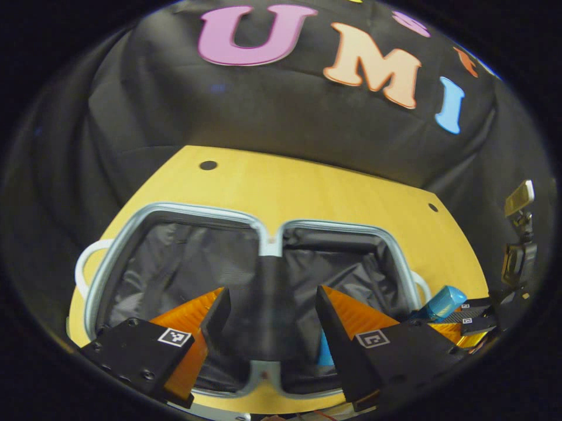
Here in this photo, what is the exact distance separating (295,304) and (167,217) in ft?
0.823

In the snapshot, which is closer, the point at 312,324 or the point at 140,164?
the point at 312,324

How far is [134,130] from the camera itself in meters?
0.437

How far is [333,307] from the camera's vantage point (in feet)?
0.330

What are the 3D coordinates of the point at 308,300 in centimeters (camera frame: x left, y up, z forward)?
(-4.1, -14.9, 24.3)

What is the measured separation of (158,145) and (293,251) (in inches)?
23.50

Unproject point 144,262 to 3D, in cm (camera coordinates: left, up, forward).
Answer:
(20.3, -8.8, 21.4)

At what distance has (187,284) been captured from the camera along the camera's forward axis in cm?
20.8

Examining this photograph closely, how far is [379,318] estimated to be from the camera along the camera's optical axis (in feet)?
0.260

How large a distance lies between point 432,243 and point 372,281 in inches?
13.15

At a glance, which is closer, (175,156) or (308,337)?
(308,337)

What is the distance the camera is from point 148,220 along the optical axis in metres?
0.250

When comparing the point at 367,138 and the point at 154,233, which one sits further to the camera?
the point at 367,138

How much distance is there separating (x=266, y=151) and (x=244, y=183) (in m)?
0.188

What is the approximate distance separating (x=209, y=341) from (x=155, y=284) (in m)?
0.187

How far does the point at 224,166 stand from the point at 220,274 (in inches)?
14.32

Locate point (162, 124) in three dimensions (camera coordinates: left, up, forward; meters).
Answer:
(0.380, 0.321, 0.456)

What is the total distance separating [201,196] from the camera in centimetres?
38.8

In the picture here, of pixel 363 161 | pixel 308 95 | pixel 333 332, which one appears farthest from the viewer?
pixel 363 161

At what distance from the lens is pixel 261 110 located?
1.491 feet

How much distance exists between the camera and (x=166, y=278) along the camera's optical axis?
20.6 cm

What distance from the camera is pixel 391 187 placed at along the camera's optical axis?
619 mm

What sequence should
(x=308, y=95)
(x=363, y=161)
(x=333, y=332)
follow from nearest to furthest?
(x=333, y=332), (x=308, y=95), (x=363, y=161)
